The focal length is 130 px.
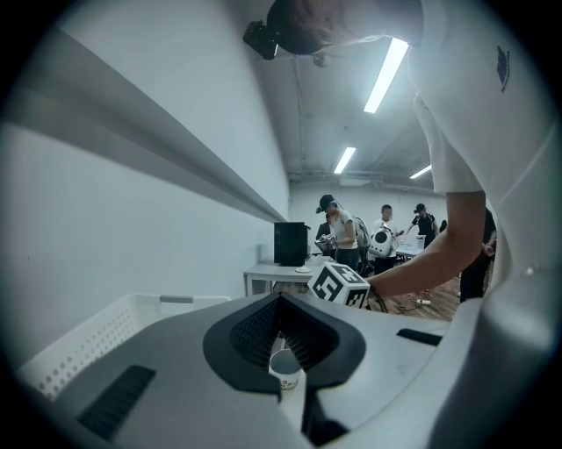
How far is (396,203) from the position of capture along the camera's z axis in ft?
11.596

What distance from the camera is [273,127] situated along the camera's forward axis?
1.846m

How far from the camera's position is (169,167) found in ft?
1.419

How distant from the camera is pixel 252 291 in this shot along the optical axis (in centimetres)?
116.1

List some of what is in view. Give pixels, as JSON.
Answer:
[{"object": "cup", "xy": [284, 367]}]

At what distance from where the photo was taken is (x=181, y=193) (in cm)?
51.4

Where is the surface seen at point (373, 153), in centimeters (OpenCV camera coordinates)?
(235.1, -184.8, 272.3)

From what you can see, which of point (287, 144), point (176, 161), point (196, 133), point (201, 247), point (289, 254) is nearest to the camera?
point (196, 133)

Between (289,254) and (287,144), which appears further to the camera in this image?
(287,144)

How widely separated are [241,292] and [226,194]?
2.726ft

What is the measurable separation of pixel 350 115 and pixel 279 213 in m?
2.196

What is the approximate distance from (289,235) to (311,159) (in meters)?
2.562

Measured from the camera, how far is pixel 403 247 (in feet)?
6.837

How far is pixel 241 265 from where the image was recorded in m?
1.090

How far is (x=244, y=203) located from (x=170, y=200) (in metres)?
0.767

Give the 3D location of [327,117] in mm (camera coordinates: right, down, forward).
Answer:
(800, -1911, 1872)

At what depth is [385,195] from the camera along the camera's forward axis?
3.619 m

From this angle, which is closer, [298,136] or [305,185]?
[298,136]
